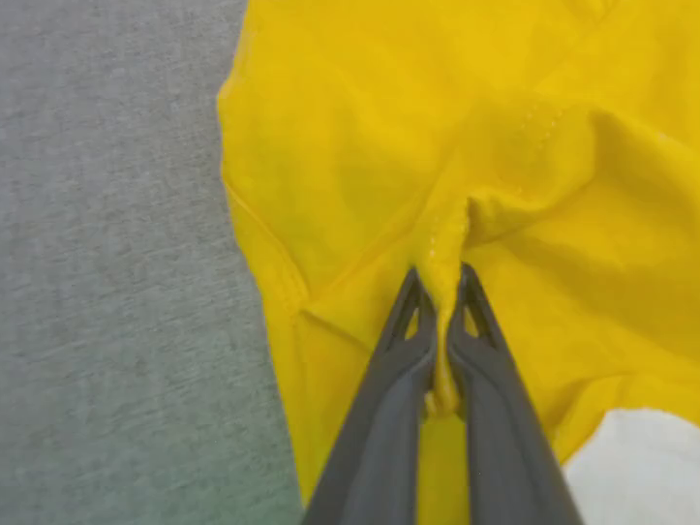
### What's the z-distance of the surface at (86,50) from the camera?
Approximately 15.1 cm.

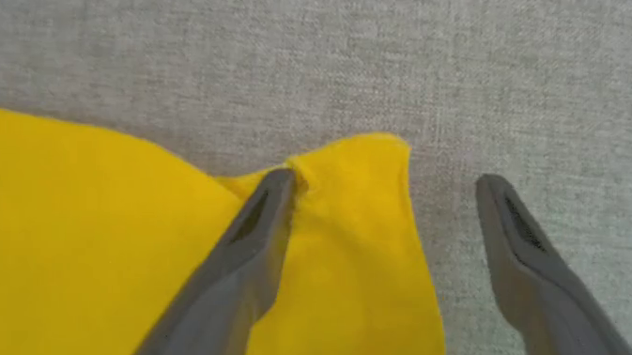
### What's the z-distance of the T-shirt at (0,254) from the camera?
Approximately 11.9 cm.

